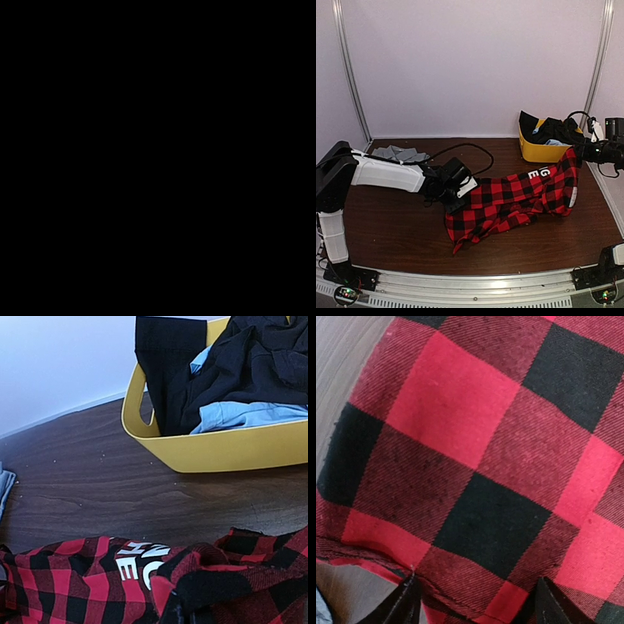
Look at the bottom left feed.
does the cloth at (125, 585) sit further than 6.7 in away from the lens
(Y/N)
Y
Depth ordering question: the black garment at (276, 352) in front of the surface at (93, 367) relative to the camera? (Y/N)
Y
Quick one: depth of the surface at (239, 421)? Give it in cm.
23.8 cm
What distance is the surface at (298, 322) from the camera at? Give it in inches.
10.0 in
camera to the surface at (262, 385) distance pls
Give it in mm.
236 mm
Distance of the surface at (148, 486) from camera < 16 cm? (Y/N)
N
